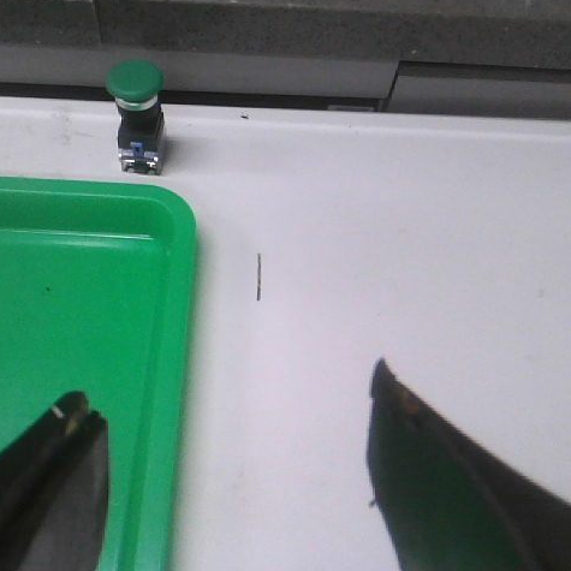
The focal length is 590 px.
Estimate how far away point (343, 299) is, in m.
0.385
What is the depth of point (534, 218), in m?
0.426
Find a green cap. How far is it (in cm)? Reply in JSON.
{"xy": [134, 81], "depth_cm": 38.8}
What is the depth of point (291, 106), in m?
0.492
